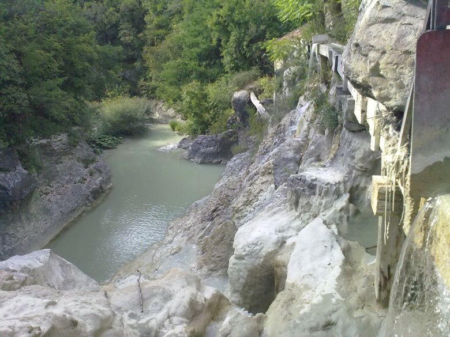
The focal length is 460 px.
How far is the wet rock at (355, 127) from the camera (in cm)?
627.0
